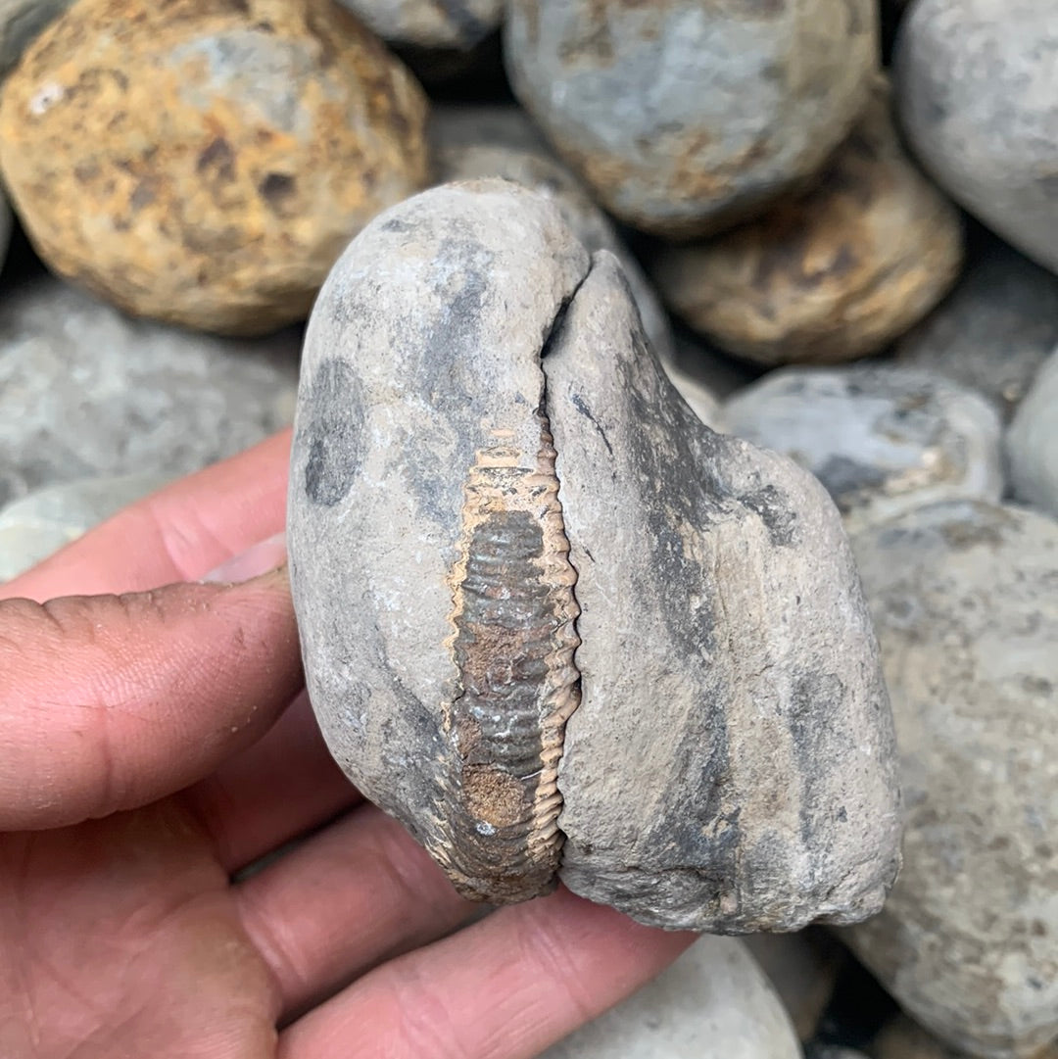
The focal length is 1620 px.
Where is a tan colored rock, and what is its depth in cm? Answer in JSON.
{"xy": [825, 261], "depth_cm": 27.5}
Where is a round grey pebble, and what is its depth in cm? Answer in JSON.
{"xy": [876, 435], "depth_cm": 26.8}
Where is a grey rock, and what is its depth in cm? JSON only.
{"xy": [553, 547], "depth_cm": 17.9}
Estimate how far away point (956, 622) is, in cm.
23.7
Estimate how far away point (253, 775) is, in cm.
24.2
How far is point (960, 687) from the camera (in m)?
0.234
